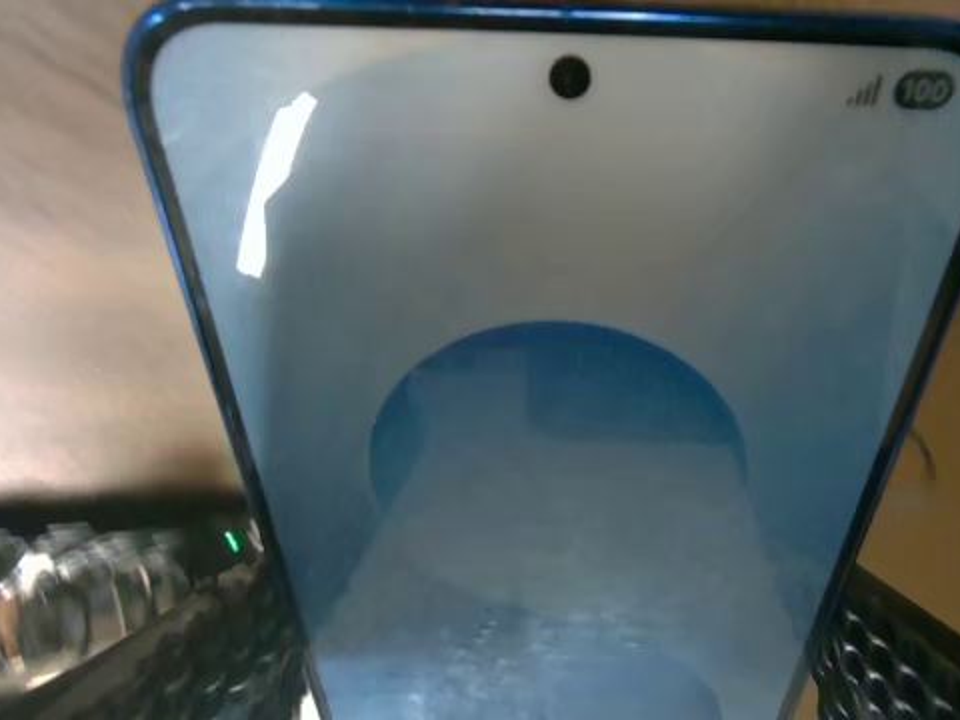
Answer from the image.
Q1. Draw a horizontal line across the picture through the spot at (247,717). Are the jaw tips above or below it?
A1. In the picture, the jaw tips are above the spot at (247,717).

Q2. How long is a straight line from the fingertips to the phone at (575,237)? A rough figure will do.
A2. The distance separating the phone at (575,237) from the fingertips is 2 in.

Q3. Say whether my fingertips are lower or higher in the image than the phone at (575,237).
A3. The fingertips are lower in the image.

